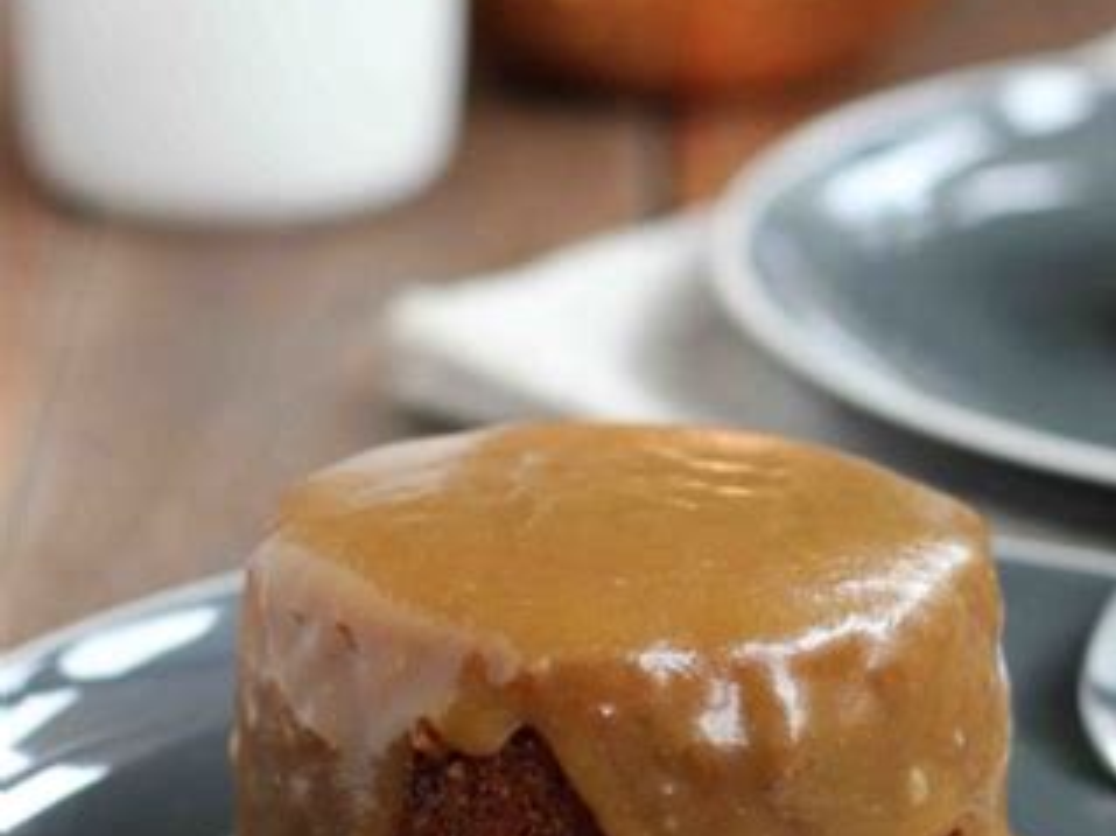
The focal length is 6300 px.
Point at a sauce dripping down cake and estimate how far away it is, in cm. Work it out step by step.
Pixel: (613, 760)
Endpoints: (243, 795), (1005, 725)
Apparent size = √((1005 − 243)² + (795 − 725)²) = 765 px
True size ≈ 7.1 cm
Distance from the camera = focal length × true size / apparent size = 6300 × 7.1 / 765 = 58.5 cm
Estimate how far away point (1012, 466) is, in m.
0.73
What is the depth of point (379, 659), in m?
0.58
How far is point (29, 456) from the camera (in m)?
0.80
